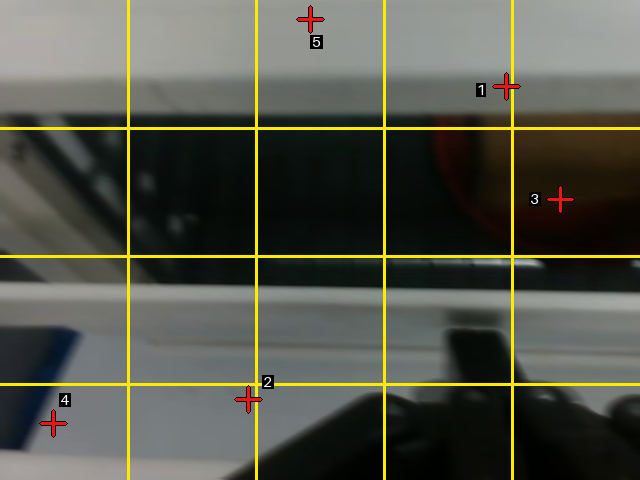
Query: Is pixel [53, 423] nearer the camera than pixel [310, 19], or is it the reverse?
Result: pixel [310, 19]
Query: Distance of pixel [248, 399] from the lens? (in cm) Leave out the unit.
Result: 47.2
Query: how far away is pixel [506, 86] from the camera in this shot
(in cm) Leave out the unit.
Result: 18.3
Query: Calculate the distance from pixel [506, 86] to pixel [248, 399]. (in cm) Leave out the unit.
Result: 33.2
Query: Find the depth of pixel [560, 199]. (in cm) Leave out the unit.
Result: 41.0
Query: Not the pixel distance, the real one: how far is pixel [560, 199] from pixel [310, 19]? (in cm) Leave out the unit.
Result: 25.8
